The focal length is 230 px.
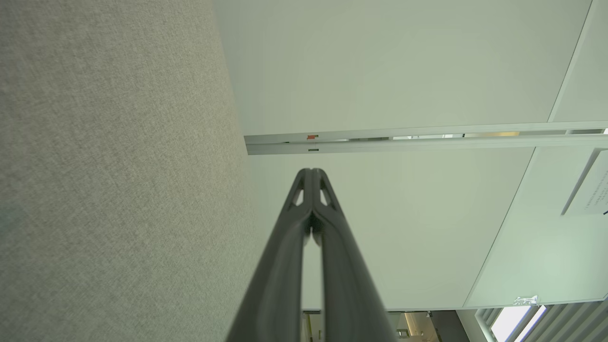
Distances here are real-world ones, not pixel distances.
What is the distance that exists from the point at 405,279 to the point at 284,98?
103.6 cm

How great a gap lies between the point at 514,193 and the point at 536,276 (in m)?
0.62

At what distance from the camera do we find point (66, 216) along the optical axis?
0.428ft

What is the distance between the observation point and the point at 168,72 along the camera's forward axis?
0.734 feet

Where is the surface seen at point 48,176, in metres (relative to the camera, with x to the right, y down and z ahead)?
(-0.144, 0.008, 0.122)

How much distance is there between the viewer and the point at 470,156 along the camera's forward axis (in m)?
0.79

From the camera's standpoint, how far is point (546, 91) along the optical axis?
26.58 inches

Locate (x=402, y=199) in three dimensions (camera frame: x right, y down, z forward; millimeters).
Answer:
(378, 142, 888)

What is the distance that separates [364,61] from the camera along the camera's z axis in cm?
65.5

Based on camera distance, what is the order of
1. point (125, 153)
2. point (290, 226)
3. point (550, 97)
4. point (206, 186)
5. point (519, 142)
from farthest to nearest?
point (519, 142), point (550, 97), point (206, 186), point (125, 153), point (290, 226)

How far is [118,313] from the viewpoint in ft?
0.53

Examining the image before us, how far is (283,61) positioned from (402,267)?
1029 millimetres

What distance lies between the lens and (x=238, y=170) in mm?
398

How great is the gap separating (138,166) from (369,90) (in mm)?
645

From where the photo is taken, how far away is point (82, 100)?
142 millimetres

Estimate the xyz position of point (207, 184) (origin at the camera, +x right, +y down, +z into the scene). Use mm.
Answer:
(-122, 28, 288)

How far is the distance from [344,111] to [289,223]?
2.272 feet

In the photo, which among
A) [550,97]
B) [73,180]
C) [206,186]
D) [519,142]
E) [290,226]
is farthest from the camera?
[519,142]

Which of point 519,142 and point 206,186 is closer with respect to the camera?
point 206,186

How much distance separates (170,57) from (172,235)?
17.9 centimetres

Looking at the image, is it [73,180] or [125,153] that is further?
[125,153]

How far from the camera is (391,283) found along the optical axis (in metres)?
1.14

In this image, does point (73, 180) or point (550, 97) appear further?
point (550, 97)
